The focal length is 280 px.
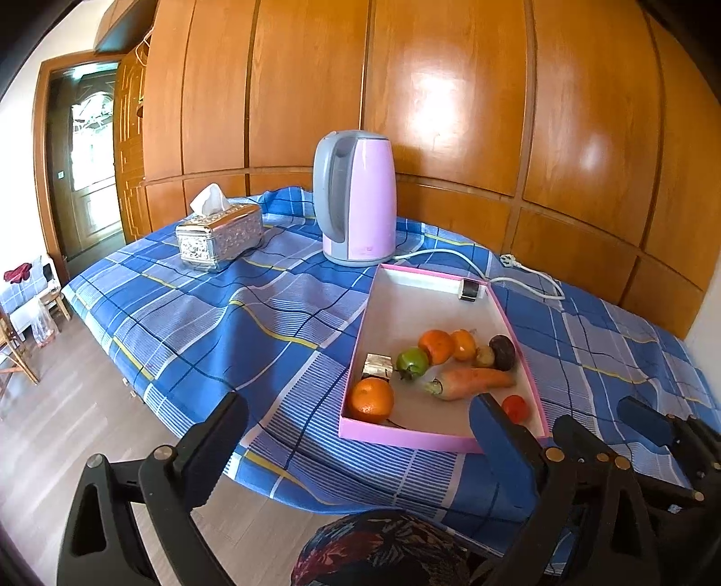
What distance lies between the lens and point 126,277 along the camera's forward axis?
18.06 inches

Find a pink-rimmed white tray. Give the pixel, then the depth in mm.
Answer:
[405, 436], 199 mm

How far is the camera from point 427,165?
0.562m

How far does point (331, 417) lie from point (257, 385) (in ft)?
0.278

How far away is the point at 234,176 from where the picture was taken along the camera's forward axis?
761 millimetres

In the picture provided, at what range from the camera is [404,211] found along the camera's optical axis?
64.1 centimetres

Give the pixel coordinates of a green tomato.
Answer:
(412, 360)

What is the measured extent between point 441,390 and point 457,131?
55.7cm

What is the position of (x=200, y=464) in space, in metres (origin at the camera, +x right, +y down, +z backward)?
(-0.049, 0.047, -0.067)

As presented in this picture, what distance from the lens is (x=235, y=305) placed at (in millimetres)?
343

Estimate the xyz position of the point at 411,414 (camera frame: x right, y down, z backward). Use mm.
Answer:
(49, 92, -241)

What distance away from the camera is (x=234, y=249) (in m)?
0.507

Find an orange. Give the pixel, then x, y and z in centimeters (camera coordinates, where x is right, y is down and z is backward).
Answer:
[370, 398], at (1.0, 6.8, -21.6)

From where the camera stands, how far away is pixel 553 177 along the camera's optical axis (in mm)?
451

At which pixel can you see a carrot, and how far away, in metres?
(473, 382), 0.246 metres

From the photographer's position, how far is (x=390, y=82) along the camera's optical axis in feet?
1.562

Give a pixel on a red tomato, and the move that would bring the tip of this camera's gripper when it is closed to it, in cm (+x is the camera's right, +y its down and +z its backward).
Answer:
(515, 408), offset (15.0, 5.5, -9.2)

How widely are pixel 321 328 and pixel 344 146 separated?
0.283 meters

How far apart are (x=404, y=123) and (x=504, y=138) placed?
0.230 metres

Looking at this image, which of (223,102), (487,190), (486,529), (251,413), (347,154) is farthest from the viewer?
(223,102)

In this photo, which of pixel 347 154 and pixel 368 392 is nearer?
pixel 368 392

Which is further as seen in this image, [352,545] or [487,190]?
[487,190]
